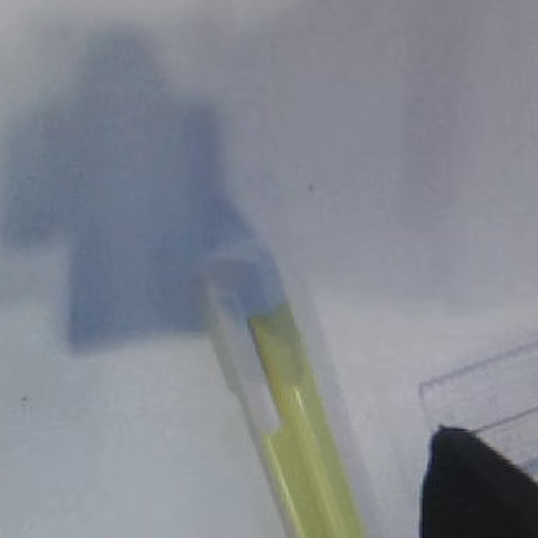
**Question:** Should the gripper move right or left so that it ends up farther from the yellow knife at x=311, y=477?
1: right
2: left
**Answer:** 2

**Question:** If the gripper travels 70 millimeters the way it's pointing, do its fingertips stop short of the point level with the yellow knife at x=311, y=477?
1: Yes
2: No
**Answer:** 2

